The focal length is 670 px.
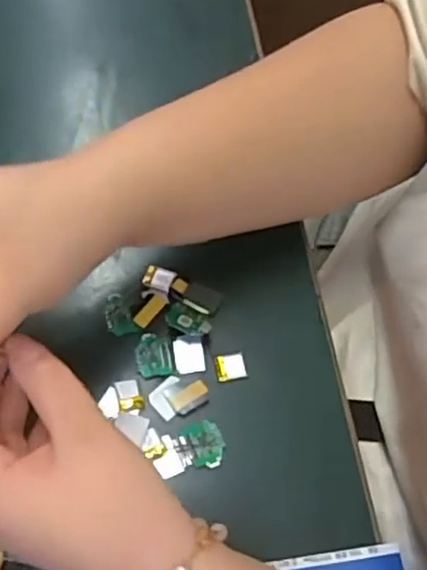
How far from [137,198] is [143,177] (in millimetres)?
10

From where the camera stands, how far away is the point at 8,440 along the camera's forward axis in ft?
1.007

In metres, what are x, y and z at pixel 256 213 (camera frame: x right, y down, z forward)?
(0.022, -0.037, 0.361)

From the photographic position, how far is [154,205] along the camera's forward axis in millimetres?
310

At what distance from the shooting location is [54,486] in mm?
257

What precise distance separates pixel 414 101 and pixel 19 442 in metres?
0.262

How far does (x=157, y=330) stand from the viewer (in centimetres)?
38.3

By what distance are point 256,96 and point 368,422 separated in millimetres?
195

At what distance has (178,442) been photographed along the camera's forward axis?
35.8 cm

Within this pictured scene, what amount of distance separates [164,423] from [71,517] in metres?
0.113

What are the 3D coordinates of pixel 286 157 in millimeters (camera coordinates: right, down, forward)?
(37, -64, 355)

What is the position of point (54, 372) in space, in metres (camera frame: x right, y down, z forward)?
(-0.068, 0.037, 0.279)

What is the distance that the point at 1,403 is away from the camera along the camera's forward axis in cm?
30.9

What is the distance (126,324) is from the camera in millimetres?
382

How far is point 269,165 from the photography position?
353mm

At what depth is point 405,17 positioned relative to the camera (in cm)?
36.5

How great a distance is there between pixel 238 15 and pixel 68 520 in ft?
1.319

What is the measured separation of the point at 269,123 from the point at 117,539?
0.699 feet
